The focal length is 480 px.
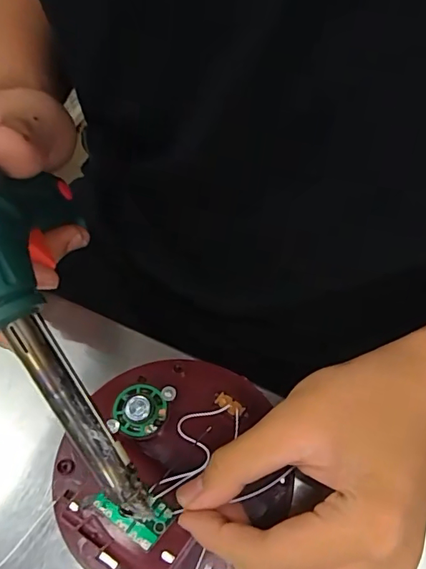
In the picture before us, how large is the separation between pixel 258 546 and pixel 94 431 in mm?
80

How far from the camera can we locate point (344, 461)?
7.15 inches

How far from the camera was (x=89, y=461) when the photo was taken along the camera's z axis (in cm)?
19.0

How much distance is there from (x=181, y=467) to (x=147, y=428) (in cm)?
2.7

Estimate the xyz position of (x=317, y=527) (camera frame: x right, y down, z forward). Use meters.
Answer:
(0.040, 0.093, 0.169)

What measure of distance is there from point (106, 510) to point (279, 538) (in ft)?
0.290

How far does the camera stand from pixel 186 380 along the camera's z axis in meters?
0.268

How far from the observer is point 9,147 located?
0.204 metres

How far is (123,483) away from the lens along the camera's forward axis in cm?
19.1

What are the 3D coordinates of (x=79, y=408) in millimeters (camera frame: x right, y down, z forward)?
(-52, 51, 192)

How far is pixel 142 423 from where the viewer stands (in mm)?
252

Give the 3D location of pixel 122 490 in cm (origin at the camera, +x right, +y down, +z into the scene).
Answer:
(-3.6, 8.5, 18.9)

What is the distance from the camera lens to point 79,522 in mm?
221

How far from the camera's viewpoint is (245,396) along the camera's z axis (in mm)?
264

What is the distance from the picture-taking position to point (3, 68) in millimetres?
322
